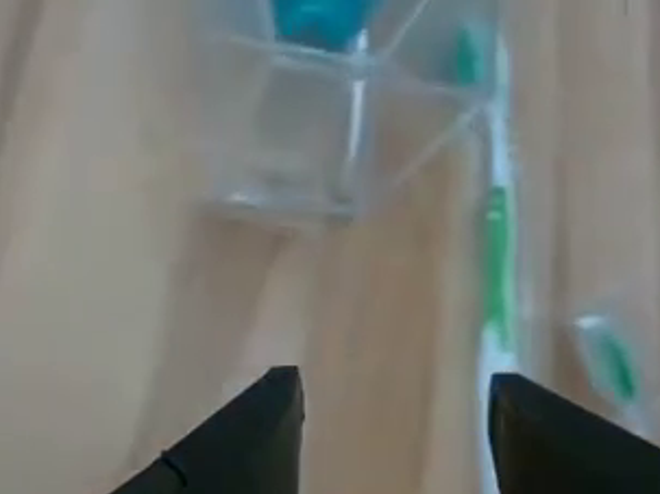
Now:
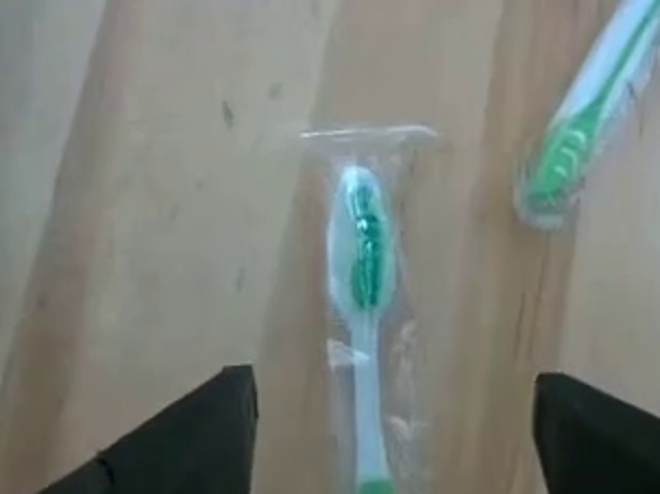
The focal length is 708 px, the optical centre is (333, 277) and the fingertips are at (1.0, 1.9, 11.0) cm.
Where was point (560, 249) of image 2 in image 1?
out of view
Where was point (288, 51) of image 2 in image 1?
[634, 225]
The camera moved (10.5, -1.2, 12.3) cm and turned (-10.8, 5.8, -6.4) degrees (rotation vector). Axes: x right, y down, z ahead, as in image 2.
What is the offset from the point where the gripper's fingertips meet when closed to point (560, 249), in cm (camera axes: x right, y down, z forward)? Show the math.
Same point in image 1: out of view, so can't triangulate
Estimated depth ≈ 18.9 cm
Right of the camera = (x - centre x) × depth / focal length = (560 - 333) × 18.9 / 708 = 6.1 cm
Down from the camera = (y - centre y) × depth / focal length = (249 - 277) × 18.9 / 708 = -0.7 cm
From the fingertips = (right, down, depth) - fingertips = (6.1, -0.7, 18.9) - (1.0, 1.9, 11.0) = (5.1, -2.6, 7.9) cm
Between the fingers? no
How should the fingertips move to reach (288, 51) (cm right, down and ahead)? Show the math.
Same point in image 1: (634, 225)
Lens distortion: small
Corrected for the turn = (634, 225) rotated by (10.8, -5.8, 6.4) degrees = (571, 122)
Parallax in x = 571 - 288 = 283 px
Pixels from centre = 571 - 333 = 238 px
Depth = (focal length × move right - pixels from centre × move ahead) / parallax = (708 × 10.5 - 238 × 12.3) / 283 = (7434 - 2927.4) / 283 = 4506.6 / 283 = 15.9 cm
Right of the camera = (x - centre x) × depth / focal length = (288 - 333) × 15.9 / 708 = -1.0 cm
Down from the camera = (y - centre y) × depth / focal length = (51 - 277) × 15.9 / 708 = -5.1 cm
From the fingertips = (right, down, depth) - fingertips = (-1.0, -5.1, 15.9) - (1.0, 1.9, 11.0) = (-2.0, -7.0, 4.9) cm
Between the fingers? no
